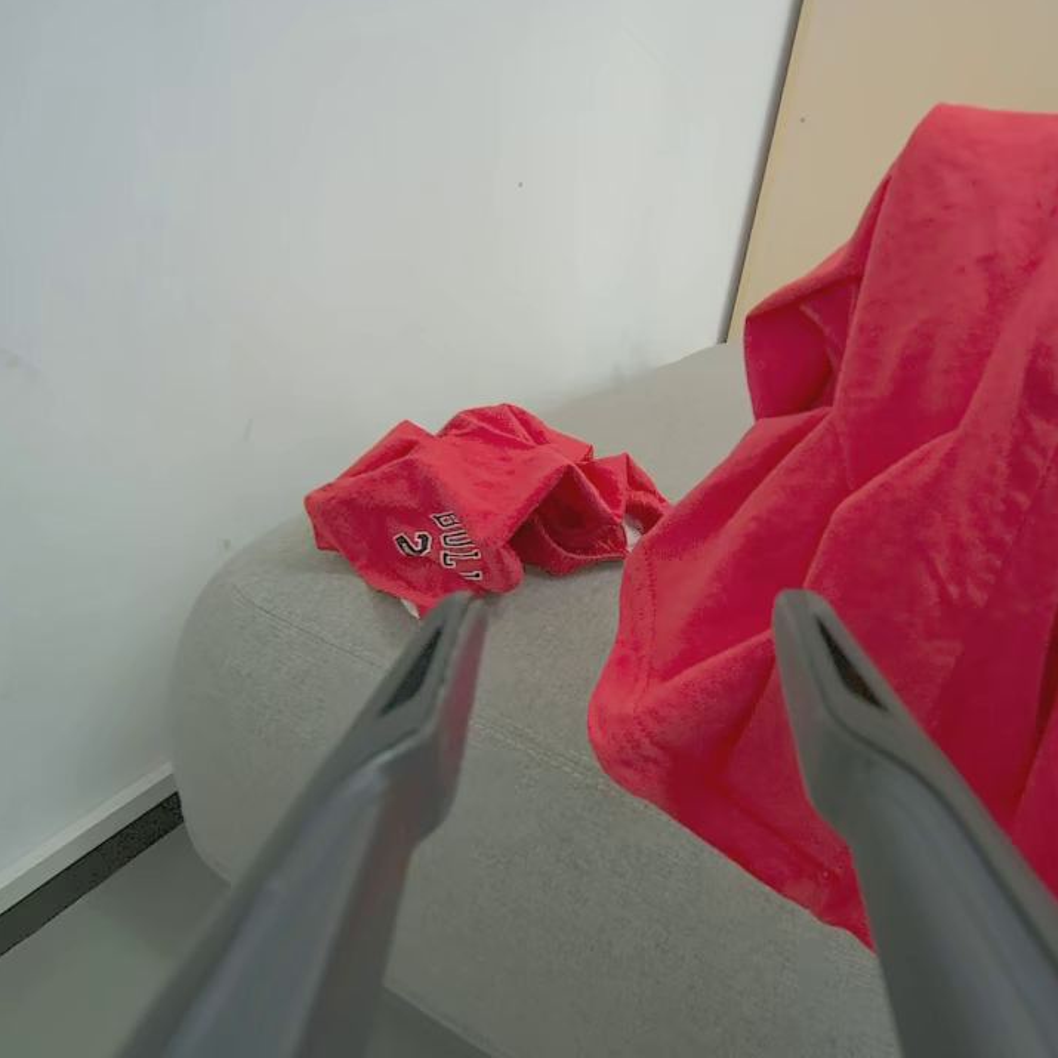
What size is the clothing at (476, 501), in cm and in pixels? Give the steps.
Actual span ≈ 20.7 cm
Edges: (316, 536), (640, 467)
Apparent span = √((640 - 316)² + (536 - 467)²) = 331 px
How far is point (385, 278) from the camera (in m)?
0.67
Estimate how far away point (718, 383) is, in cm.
85.4
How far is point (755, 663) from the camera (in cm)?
18.8
